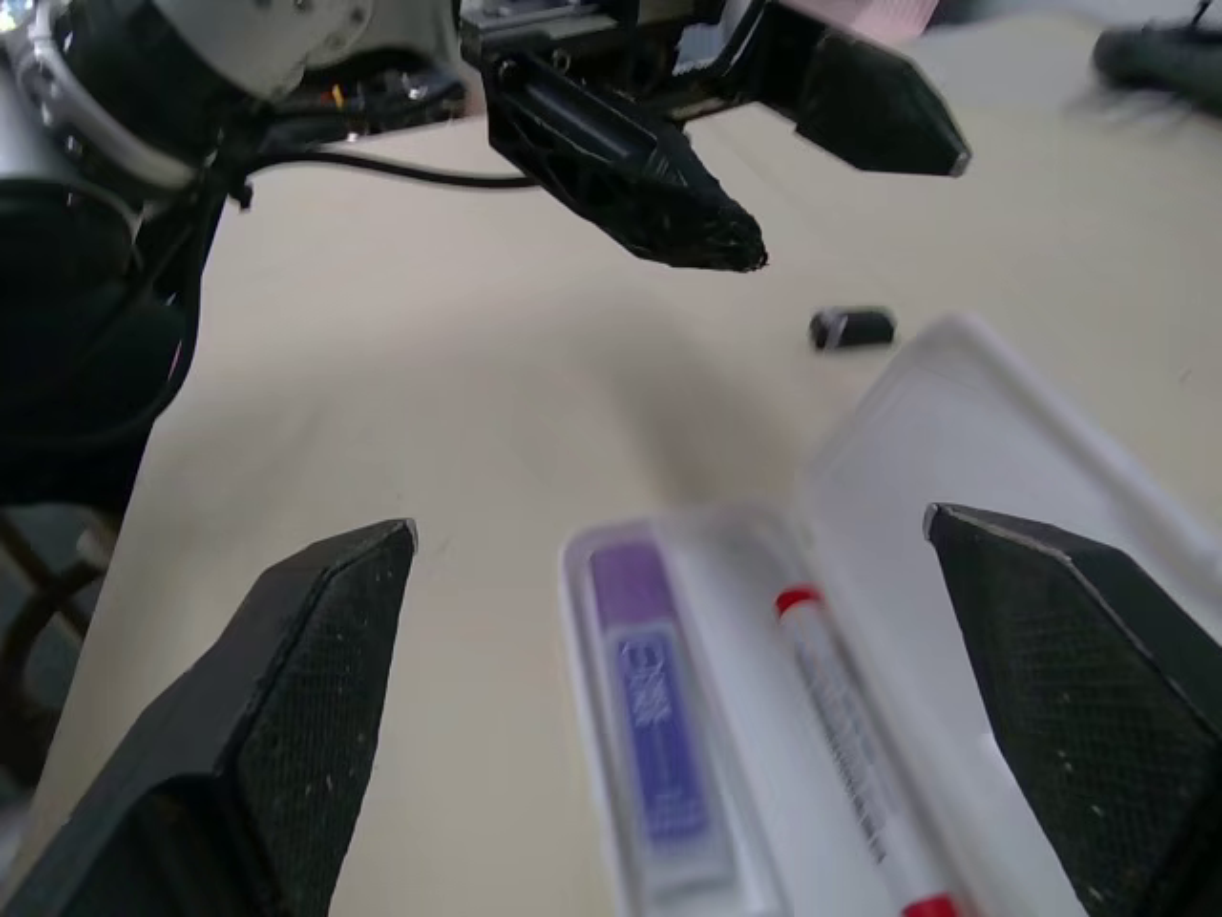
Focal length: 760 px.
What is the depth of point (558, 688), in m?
0.24
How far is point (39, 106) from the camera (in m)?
0.21
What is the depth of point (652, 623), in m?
0.26
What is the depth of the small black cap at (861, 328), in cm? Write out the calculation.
True span ≈ 4.0 cm
Edge pixels: (808, 332), (894, 326)
Apparent span = √((894 − 808)² + (332 − 326)²) = 86 px
Depth = focal length × true span ÷ apparent span = 760 × 4.0 ÷ 86 = 35.3 cm
